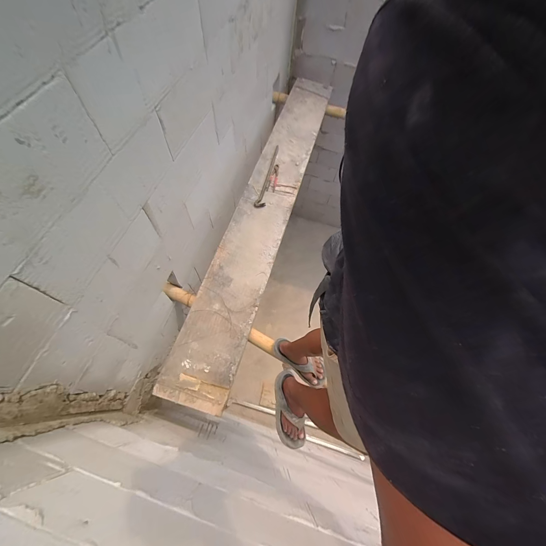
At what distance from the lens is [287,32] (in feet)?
6.098

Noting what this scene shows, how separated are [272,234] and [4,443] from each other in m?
1.253

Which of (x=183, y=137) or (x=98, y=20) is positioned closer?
(x=98, y=20)

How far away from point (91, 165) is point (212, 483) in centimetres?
93.7

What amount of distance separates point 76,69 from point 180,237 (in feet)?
2.506

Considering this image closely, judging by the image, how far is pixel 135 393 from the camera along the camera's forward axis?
1.259 m

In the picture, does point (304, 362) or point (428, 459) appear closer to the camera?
point (428, 459)

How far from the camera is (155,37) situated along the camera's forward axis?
0.721 m

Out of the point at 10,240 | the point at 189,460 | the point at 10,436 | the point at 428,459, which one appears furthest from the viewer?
the point at 189,460

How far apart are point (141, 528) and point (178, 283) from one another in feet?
3.624

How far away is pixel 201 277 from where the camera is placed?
65.01 inches

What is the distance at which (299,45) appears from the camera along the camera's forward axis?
6.791 ft

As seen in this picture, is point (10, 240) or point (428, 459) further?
point (10, 240)

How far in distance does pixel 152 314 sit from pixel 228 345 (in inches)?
15.32

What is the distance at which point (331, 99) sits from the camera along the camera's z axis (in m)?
2.225

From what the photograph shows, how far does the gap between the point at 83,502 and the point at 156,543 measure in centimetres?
15.6

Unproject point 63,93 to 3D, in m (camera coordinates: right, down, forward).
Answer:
(-0.440, -0.376, 0.538)

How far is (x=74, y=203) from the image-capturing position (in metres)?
0.639

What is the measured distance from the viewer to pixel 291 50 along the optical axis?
6.719 ft

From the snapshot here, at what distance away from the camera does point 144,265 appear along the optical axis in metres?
1.044

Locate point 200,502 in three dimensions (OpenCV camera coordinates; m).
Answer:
(-0.170, 0.540, 0.601)

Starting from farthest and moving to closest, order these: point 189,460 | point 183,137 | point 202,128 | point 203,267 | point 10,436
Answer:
point 203,267 → point 202,128 → point 183,137 → point 189,460 → point 10,436

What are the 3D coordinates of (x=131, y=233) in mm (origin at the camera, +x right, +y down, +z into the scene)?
(-496, -138, 900)
